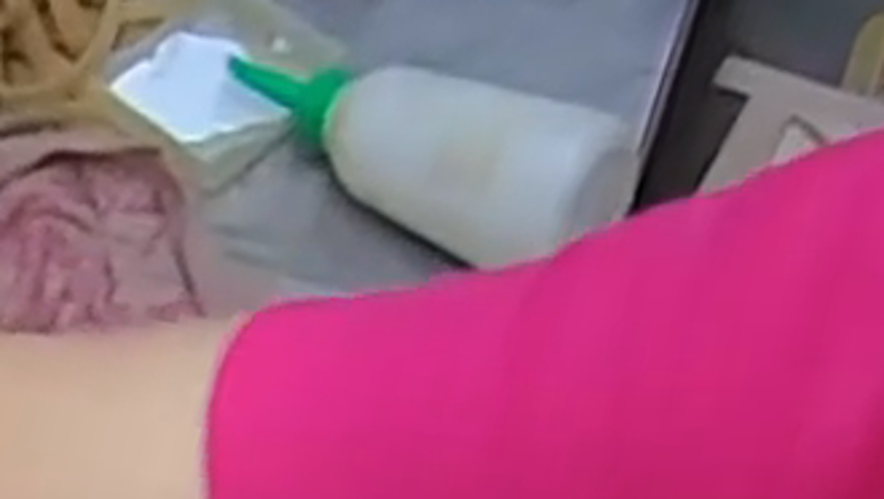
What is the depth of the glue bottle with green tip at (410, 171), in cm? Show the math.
Edges: (229, 68), (638, 164)
Real size: about 14.8 cm
Size in pixels = sqrt((638 - 229)^2 + (164 - 68)^2) = 420 px
Focal length: about 1880 px
Depth = focal length * real size / size in pixels = 1880 * 14.8 / 420 = 66.2 cm
